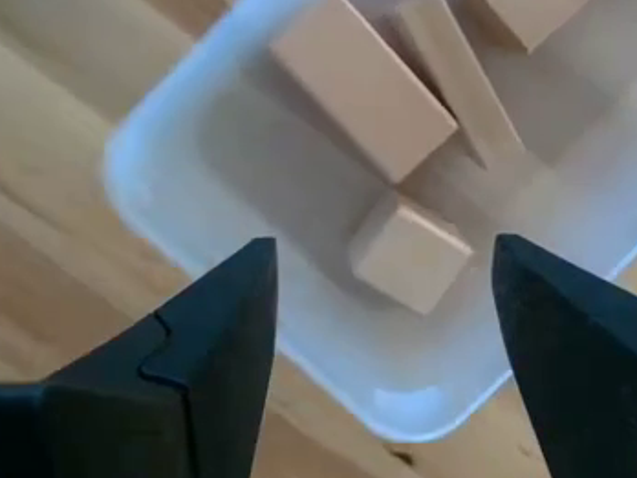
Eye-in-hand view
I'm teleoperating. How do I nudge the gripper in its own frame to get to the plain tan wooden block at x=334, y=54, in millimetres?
Left 11 mm / up 21 mm / forward 91 mm
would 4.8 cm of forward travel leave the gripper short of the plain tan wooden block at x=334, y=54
Yes
